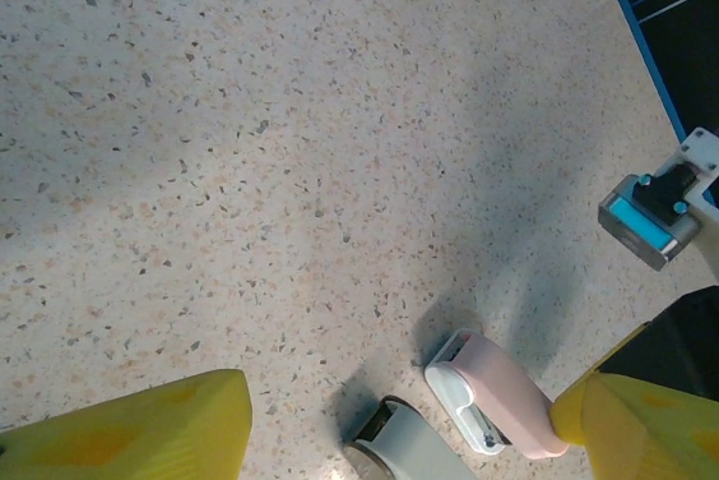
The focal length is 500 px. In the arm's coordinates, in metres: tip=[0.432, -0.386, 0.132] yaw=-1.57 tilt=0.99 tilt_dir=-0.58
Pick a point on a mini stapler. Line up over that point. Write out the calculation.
Mini stapler: pixel (403, 460)
Where the gripper would land: (212, 382)
Error right in the picture ≈ 0.064 m
Error up in the picture ≈ -0.028 m
Picture right, in the arm's axes = (cos(yaw), sin(yaw)) = (cos(-1.57), sin(-1.57)) = (0.001, -1.000)
Picture up, in the arm's axes = (-sin(yaw), cos(yaw)) = (1.000, 0.001)
Move = error right · picture right + error up · picture up = 0.064 · (0.001, -1.000) + (-0.028) · (1.000, 0.001) = (-0.028, -0.064) m
Goal = tip + move = (0.432, -0.386) + (-0.028, -0.064) = (0.404, -0.450) m
Length of the move = √((-0.028)² + (-0.064)²) = 0.070 m
Lined up already (within 0.02 m)? 0.070 ≥ 0.02, so no
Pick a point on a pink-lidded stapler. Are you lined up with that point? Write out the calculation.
Pink-lidded stapler: pixel (488, 395)
Where the gripper would land: (212, 382)
Error right in the picture ≈ 0.109 m
Error up in the picture ≈ -0.005 m
Picture right, in the arm's axes = (cos(yaw), sin(yaw)) = (cos(-1.57), sin(-1.57)) = (0.001, -1.000)
Picture up, in the arm's axes = (-sin(yaw), cos(yaw)) = (1.000, 0.001)
Move = error right · picture right + error up · picture up = 0.109 · (0.001, -1.000) + (-0.005) · (1.000, 0.001) = (-0.005, -0.109) m
Goal = tip + move = (0.432, -0.386) + (-0.005, -0.109) = (0.427, -0.495) m
Length of the move = √((-0.005)² + (-0.109)²) = 0.109 m
Lined up (within 0.02 m)? 0.109 ≥ 0.02, so no
